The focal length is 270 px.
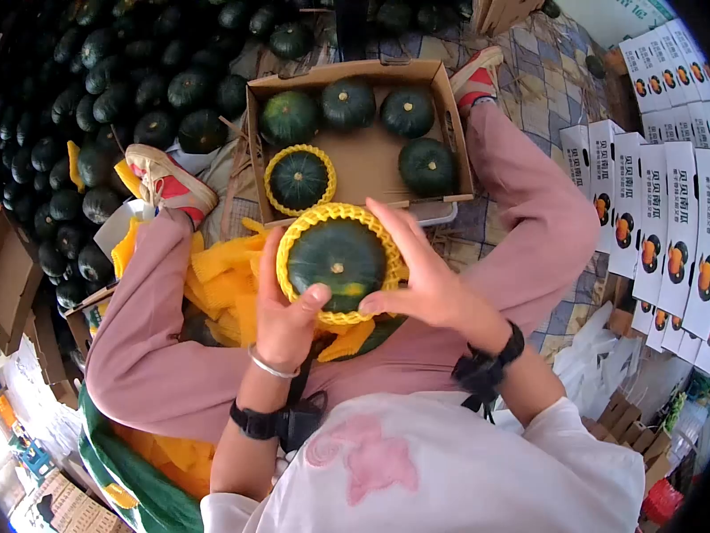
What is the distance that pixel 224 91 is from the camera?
44.7 centimetres

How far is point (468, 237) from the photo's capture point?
0.591 metres

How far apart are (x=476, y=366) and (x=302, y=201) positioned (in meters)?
0.335

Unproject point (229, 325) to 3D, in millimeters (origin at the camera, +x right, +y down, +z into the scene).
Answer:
(-263, 126, 521)

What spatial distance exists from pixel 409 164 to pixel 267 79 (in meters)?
0.280

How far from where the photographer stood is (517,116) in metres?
0.537

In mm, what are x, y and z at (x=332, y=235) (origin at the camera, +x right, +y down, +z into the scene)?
(-22, -31, 267)

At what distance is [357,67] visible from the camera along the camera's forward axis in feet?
1.195

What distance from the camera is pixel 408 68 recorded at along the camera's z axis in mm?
372

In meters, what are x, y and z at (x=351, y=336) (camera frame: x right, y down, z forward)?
(-0.005, 0.111, 0.422)

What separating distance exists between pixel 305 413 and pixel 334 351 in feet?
0.389

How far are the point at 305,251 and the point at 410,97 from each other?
0.330 meters

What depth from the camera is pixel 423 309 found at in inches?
10.20

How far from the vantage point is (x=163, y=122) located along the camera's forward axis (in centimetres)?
41.5

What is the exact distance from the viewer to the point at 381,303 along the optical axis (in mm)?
264

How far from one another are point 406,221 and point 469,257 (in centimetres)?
39.1

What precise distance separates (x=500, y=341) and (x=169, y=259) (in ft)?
1.658

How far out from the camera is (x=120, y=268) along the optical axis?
0.394m
